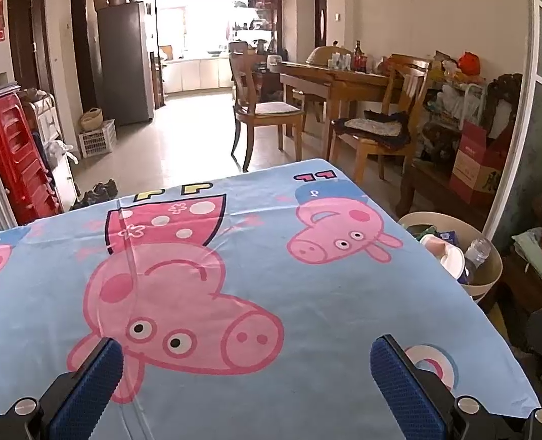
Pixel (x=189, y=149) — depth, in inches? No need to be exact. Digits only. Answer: 111
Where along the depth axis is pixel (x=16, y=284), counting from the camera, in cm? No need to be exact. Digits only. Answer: 32
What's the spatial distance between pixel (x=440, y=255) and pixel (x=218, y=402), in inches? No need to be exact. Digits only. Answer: 15
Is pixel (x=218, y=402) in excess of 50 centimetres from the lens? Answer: No.
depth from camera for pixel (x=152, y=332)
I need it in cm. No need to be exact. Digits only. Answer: 29
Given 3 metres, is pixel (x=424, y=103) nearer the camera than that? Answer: Yes.
